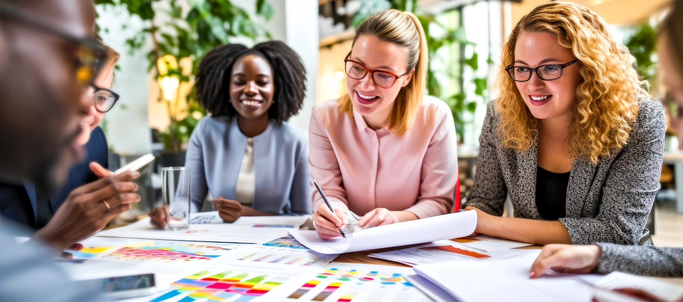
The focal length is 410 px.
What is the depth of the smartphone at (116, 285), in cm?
67.3
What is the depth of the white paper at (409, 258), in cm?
90.0
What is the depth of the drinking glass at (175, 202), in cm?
127.3
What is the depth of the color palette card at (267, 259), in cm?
90.2
